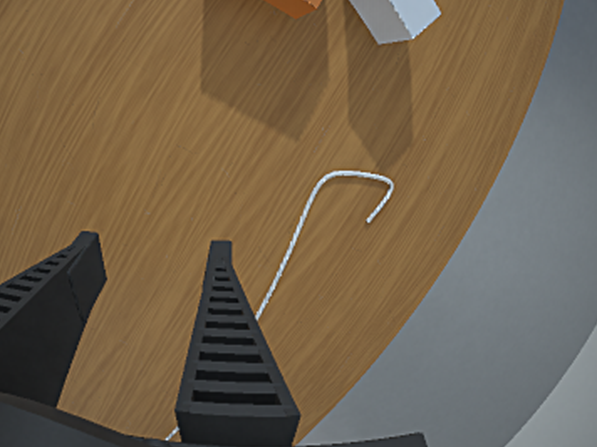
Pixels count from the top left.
Question: Estimate depth: the point at [423, 228]. Tell me briefly.
Answer: 12.2 inches, roughly.

Question: Is it more than 6.2 inches from the camera to the point at [337, 143]? Write 1 for yes and 0 for no.
Answer: 1

Question: Pick the nearer of the point at [274, 136] and the point at [527, 184]. Tell me briefly.
Answer: The point at [274, 136] is the nearer one.

Question: How far from the camera would you say the point at [540, 265] is? Tell me briefly.
Answer: Estimated at 68.8 inches.

Question: What's the as-the-crow-flies distance from the point at [116, 295] to the point at [166, 134]? Tell me briefly.
Answer: Somewhere around 4.8 inches.

Question: Where along the depth axis is the point at [116, 295], counting from the camera? Tell me briefly.
Answer: About 9.0 inches from the camera.

Question: Estimate the distance between the camera and the point at [166, 134]. Tell me briefly.
Answer: The point at [166, 134] sits about 8.1 inches away.

